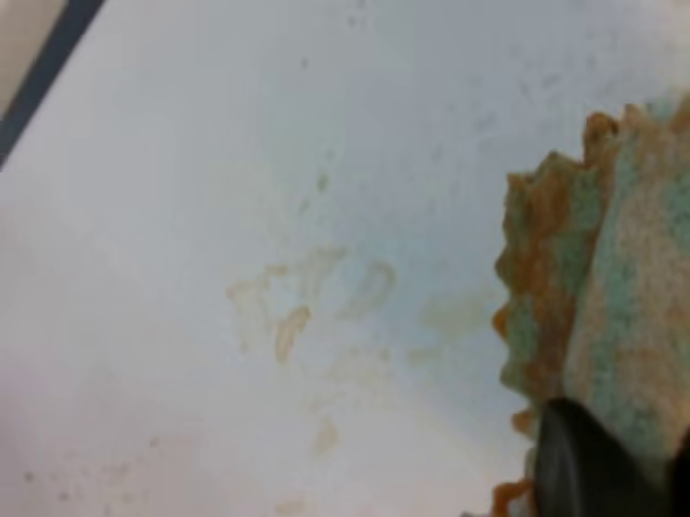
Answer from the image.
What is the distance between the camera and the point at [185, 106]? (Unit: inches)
~10.2in
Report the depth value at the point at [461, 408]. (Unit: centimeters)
~17.3cm
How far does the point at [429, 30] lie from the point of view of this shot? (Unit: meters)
~0.213m
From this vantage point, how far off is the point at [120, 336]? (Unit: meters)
~0.241m
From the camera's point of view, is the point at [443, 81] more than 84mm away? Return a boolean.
true
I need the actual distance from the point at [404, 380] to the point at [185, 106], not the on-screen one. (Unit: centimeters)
~14.5cm
